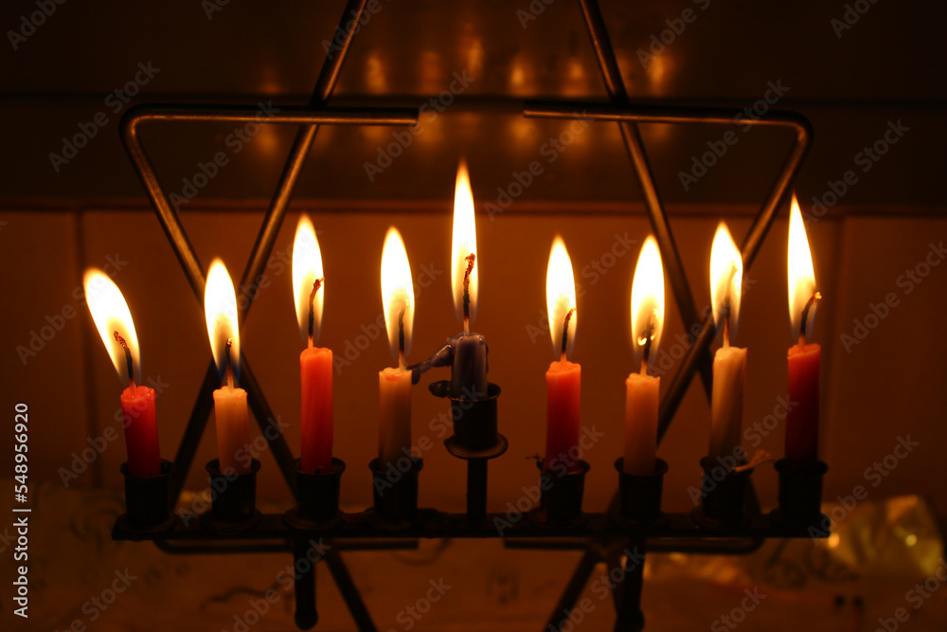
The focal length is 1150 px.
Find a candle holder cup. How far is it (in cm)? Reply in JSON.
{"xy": [473, 441], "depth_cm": 29.8}
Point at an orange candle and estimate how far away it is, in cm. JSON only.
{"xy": [312, 353], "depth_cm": 29.8}
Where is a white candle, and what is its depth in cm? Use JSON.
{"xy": [726, 354], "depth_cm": 30.4}
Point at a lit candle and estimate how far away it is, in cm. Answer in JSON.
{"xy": [801, 350], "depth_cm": 30.5}
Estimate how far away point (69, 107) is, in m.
0.364
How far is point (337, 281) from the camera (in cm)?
38.1
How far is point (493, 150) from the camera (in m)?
0.370
